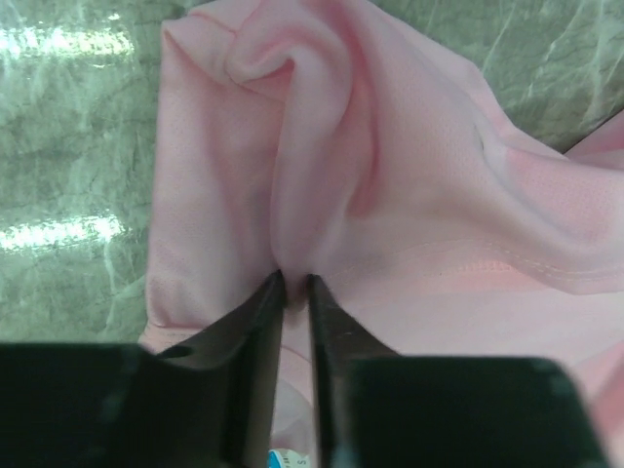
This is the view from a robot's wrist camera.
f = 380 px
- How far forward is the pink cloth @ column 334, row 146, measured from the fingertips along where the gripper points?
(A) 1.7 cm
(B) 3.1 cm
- A
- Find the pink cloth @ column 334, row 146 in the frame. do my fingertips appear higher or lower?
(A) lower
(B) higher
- A
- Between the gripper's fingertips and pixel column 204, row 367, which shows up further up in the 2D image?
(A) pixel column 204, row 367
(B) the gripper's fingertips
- B
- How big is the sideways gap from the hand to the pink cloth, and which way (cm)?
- Right: 1.3 cm.
